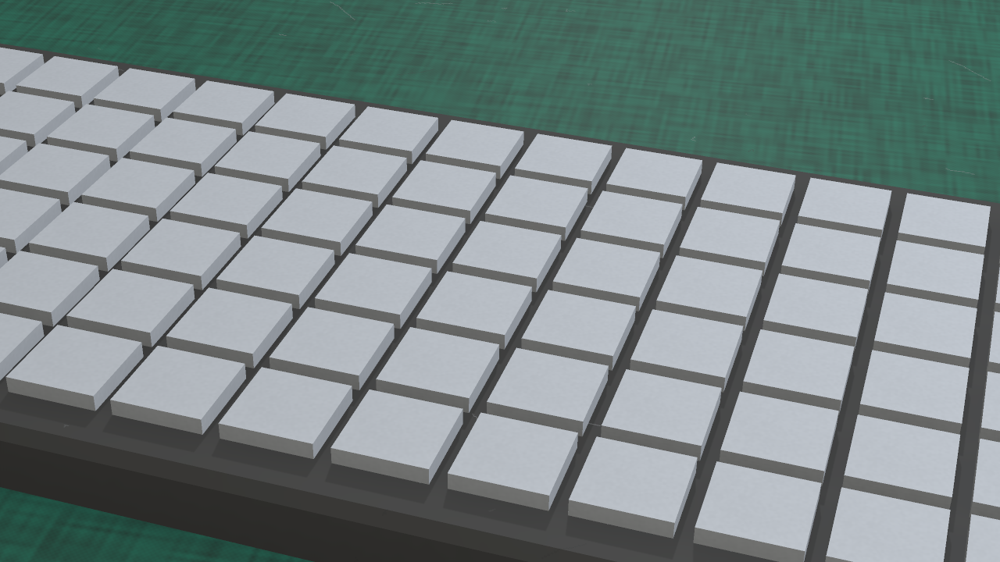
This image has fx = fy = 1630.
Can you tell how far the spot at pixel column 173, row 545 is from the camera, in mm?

Roughly 256 millimetres

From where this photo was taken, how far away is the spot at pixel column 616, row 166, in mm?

Roughly 328 millimetres

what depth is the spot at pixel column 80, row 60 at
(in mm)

Roughly 366 millimetres

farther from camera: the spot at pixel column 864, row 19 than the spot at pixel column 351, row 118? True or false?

True

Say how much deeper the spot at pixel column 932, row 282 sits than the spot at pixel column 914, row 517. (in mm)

Roughly 54 millimetres

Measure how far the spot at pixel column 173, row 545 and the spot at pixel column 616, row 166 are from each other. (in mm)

Roughly 122 millimetres

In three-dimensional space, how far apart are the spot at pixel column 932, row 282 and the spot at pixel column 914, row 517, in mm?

Roughly 67 millimetres

